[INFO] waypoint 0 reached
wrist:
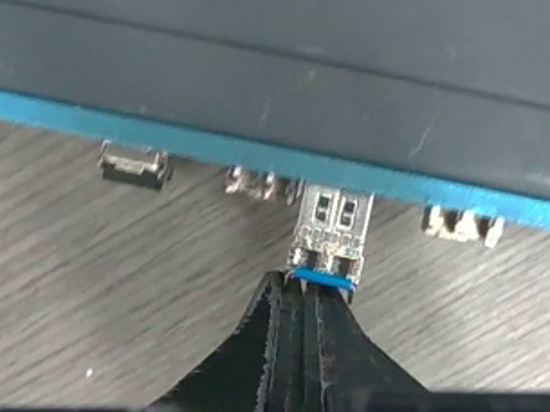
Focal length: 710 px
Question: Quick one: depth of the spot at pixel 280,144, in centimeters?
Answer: approx. 12.4 centimetres

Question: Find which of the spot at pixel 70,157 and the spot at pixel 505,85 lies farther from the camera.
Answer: the spot at pixel 70,157

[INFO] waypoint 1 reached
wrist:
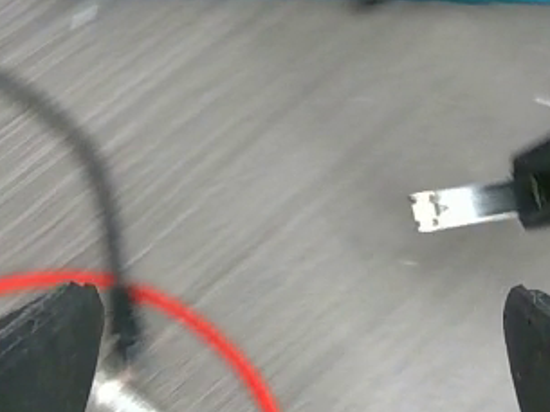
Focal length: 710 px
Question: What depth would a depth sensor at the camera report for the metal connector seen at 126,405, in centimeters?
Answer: approx. 32.0 centimetres

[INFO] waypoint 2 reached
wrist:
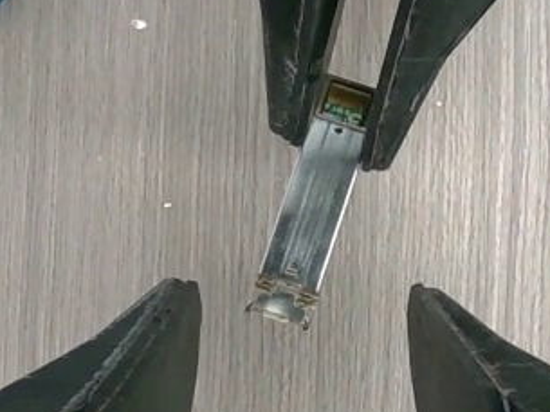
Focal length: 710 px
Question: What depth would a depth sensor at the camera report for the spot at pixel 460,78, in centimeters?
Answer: approx. 30.0 centimetres

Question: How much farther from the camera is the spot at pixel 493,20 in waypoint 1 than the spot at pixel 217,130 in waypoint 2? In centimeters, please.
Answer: 6.0 centimetres

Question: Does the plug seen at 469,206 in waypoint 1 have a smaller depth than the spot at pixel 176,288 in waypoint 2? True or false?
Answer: false

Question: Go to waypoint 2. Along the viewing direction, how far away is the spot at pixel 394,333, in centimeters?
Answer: approx. 29.9 centimetres

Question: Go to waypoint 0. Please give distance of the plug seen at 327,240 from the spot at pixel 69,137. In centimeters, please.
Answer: approx. 6.9 centimetres

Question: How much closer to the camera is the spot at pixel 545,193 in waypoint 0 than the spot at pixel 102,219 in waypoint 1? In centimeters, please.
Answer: 21.7 centimetres

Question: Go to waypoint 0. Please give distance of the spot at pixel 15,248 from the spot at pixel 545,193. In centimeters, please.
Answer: approx. 11.9 centimetres

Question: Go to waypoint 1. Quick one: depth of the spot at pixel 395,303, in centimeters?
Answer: approx. 33.4 centimetres

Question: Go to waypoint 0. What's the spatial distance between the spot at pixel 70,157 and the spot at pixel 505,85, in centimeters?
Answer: approx. 10.0 centimetres

